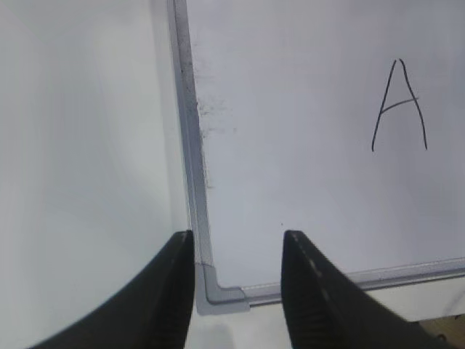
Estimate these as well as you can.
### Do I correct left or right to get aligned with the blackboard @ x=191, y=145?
left

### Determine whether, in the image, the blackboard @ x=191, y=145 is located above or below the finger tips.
above

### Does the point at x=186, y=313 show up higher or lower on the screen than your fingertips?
lower

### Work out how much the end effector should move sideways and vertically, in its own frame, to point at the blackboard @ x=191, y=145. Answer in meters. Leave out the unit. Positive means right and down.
(-0.042, 0.027)

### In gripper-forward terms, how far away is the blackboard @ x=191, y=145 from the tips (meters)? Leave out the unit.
0.212

